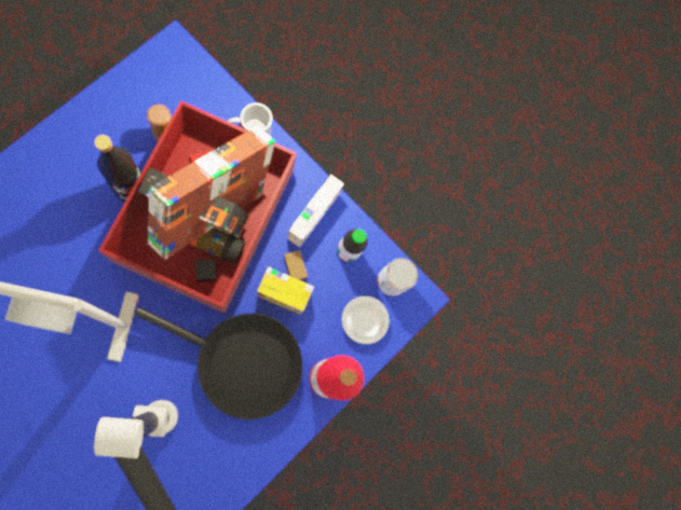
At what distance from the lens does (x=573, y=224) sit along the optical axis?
2.618 meters

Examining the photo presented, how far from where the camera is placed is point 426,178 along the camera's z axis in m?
2.566

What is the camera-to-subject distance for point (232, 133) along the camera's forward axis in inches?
57.16

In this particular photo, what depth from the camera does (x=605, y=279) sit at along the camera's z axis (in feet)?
8.488

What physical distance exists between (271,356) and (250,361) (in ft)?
0.163

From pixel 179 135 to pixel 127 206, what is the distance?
0.831 feet

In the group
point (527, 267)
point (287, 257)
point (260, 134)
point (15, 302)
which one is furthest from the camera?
point (527, 267)

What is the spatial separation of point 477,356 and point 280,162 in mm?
1320

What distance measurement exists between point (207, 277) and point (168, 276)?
10.6cm

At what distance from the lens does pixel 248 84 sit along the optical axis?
8.330 ft

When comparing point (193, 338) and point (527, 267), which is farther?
point (527, 267)

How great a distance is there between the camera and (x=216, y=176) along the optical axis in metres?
1.236

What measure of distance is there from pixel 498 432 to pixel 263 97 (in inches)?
64.50

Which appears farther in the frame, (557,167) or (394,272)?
(557,167)

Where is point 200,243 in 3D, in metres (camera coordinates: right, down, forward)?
(-0.329, -0.028, 1.412)

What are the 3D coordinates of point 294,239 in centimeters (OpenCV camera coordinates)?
(-11.3, -3.7, 147.3)

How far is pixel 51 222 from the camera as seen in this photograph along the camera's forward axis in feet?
4.679

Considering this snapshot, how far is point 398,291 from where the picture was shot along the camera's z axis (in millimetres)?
1438

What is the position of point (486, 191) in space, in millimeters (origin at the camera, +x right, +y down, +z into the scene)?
(608, -267, 2593)

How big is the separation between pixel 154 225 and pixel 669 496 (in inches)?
89.01

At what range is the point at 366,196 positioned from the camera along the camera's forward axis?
2.511 meters

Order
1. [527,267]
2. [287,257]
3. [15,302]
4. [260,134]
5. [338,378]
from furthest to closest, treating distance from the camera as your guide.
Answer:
[527,267] → [287,257] → [260,134] → [338,378] → [15,302]

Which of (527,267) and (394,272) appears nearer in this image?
(394,272)
